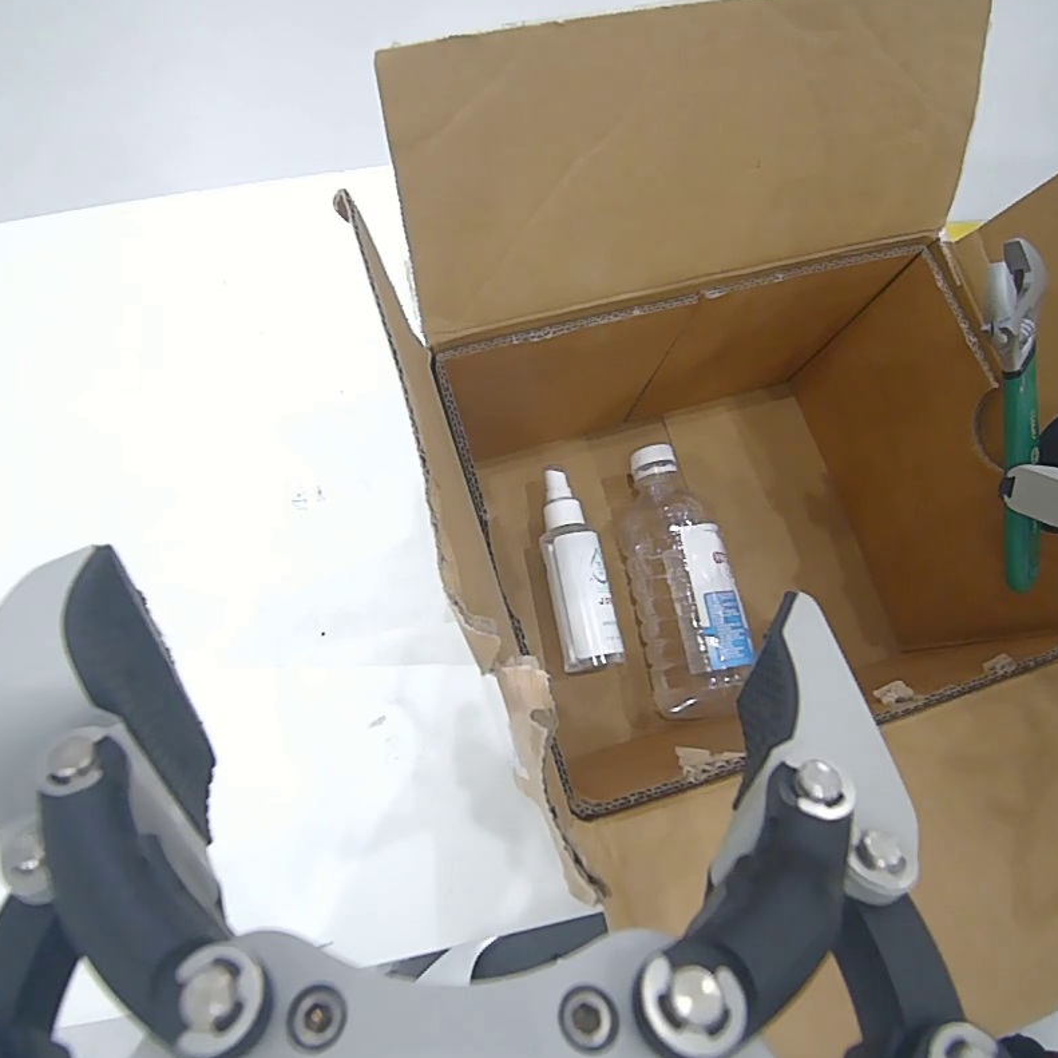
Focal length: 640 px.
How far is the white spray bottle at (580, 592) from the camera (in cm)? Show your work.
Real size ~ 13.8 cm
Opposite edges: (557, 469), (596, 669)
Size in pixels = sqrt((596 - 557)**2 + (669 - 469)**2) = 204 px
Depth = focal length * real size / size in pixels = 640 * 13.8 / 204 = 43.3 cm
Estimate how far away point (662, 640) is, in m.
0.405
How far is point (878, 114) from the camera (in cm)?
29.8
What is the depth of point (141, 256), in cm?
49.8
